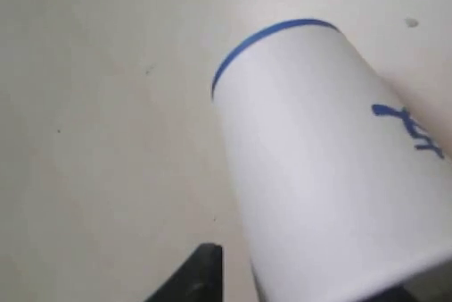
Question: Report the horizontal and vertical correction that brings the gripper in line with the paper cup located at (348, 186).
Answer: Right by 0.014m / up by 0.033m.

